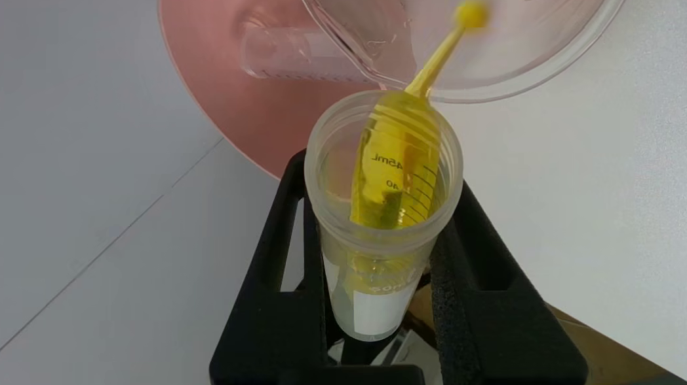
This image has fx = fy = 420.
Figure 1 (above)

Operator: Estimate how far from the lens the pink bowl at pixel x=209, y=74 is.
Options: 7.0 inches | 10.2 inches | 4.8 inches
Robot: 10.2 inches
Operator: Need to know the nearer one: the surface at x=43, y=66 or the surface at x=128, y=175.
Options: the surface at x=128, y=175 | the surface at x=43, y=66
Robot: the surface at x=43, y=66
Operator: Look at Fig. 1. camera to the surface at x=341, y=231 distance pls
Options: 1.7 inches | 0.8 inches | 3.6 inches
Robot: 3.6 inches
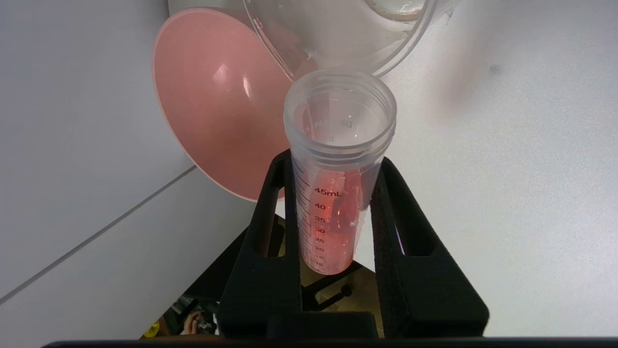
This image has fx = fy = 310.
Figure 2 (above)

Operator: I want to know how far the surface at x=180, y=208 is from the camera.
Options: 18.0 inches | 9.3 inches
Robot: 18.0 inches
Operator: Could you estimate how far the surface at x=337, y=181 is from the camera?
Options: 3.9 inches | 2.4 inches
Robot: 3.9 inches
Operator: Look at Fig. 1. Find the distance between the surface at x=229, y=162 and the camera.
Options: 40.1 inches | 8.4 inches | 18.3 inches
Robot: 18.3 inches
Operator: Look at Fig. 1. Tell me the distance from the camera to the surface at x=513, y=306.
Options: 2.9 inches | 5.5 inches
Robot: 2.9 inches
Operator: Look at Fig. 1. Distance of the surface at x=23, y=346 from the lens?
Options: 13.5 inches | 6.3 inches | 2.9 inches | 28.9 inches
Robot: 13.5 inches
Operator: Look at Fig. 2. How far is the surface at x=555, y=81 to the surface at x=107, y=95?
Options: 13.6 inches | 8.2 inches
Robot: 13.6 inches
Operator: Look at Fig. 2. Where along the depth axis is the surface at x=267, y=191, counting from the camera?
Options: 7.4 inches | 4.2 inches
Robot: 4.2 inches
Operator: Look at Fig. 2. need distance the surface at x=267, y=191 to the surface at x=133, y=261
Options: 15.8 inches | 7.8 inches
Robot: 15.8 inches
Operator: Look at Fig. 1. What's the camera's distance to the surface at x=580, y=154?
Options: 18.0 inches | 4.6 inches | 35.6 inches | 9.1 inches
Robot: 9.1 inches
